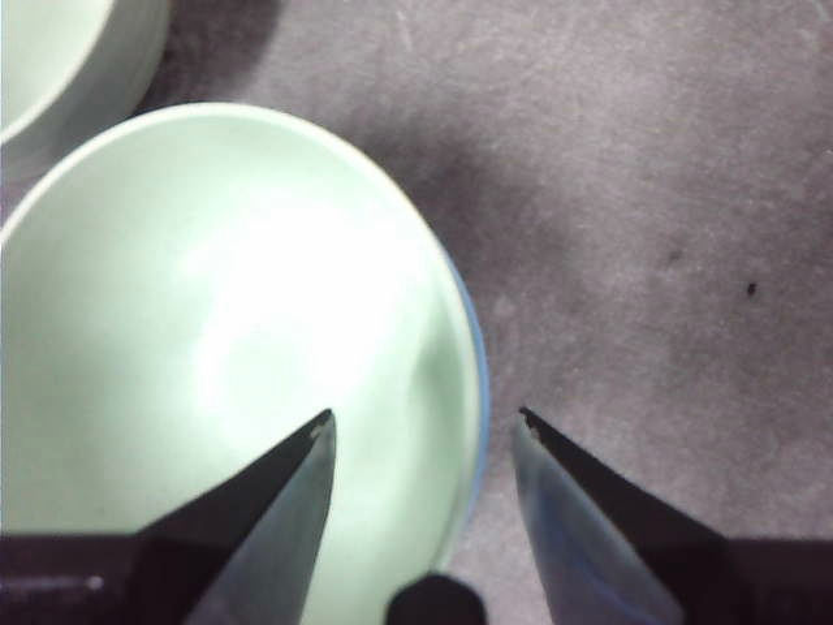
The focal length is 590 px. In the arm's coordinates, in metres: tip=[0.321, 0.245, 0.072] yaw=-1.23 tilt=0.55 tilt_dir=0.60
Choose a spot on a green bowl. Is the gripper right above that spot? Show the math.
Green bowl: pixel (221, 276)
Where the gripper would land: (438, 421)
Error right in the image ≈ -0.073 m
Error up in the image ≈ 0.044 m
Image right, in the arm's axes = (cos(yaw), sin(yaw)) = (cos(-1.23), sin(-1.23)) = (0.334, -0.942)
Image up, in the arm's axes = (-sin(yaw), cos(yaw)) = (0.942, 0.334)
Move = error right · image right + error up · image up = -0.073 · (0.334, -0.942) + 0.044 · (0.942, 0.334) = (0.017, 0.083) m
Target = tip + move = (0.321, 0.245) + (0.017, 0.083) = (0.338, 0.328) m
Distance to move = √(0.017² + 0.083²) = 0.085 m
Lined up (within 0.02 m)? 0.085 ≥ 0.02, so no
